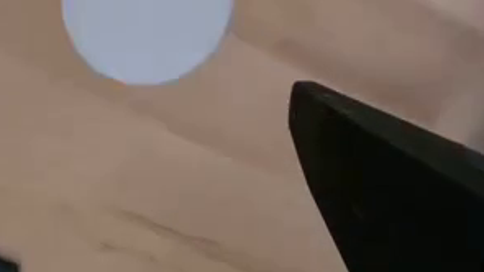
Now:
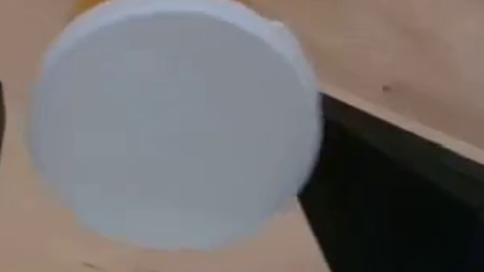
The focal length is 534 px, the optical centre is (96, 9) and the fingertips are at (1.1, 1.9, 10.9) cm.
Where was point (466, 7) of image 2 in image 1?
out of view
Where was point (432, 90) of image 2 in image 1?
[312, 46]
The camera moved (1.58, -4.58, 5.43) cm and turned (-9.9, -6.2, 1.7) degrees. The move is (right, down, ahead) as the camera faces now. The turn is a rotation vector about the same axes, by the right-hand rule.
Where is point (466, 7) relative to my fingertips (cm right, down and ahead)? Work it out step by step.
Match in image 1: out of view, so can't triangulate
Depth ≈ 13.5 cm
Right of the camera ≈ 9.5 cm
Down from the camera ≈ -0.1 cm
Offset = (right, down, depth) - fingertips = (9.5, -0.1, 13.5) - (1.1, 1.9, 10.9) = (8.4, -2.0, 2.6) cm
Is that point where the fingertips would close? no
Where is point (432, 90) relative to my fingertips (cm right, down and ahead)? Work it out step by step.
Match in image 1: (312, 46)
Lens distortion: small
With the camera's turn undone = (312, 46) rotated by (9.9, 6.2, -1.7) degrees = (383, -55)
Parallax in y = -55 - 90 = -145 px
Pixels from centre = -55 - 9 = -64 px
Depth = (focal length * move down - pixels from centre * move ahead) / parallax = (534 * (-4.58) - (-64) * 5.43) / (-145) = (-2445.72 - (-347.52)) / (-145) = -2098.2 / (-145) = 14.5 cm
Right of the camera = (x - centre x) * depth / focal length = (432 - 96) * 14.5 / 534 = 9.1 cm
Down from the camera = (y - centre y) * depth / focal length = (90 - 9) * 14.5 / 534 = 2.2 cm
Offset = (right, down, depth) - fingertips = (9.1, 2.2, 14.5) - (1.1, 1.9, 10.9) = (8.0, 0.3, 3.6) cm
Is that point where the fingertips would close? no
